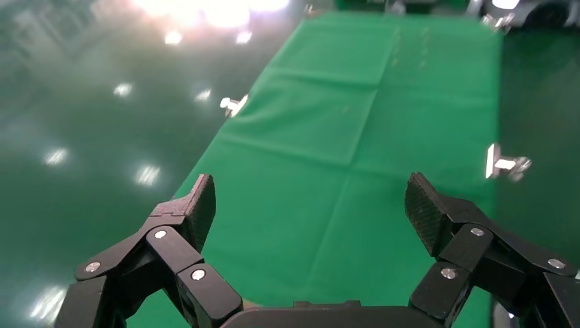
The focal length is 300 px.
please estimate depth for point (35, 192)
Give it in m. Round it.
0.62 meters
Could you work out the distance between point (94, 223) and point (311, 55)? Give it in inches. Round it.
26 inches
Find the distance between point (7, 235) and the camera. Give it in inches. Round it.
22 inches
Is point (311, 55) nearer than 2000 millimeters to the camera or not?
yes
